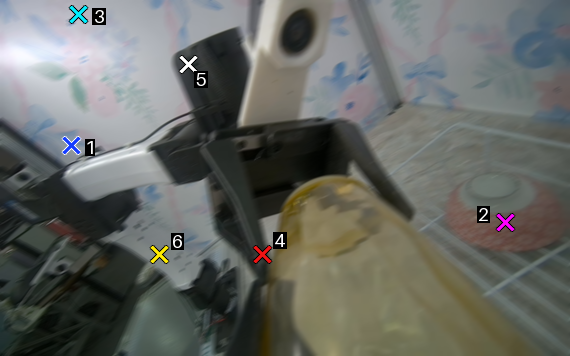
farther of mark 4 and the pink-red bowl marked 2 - The pink-red bowl marked 2.
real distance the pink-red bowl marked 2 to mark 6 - 22 inches.
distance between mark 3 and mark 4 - 29 inches.
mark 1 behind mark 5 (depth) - 17 inches.
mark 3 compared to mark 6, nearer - Mark 6.
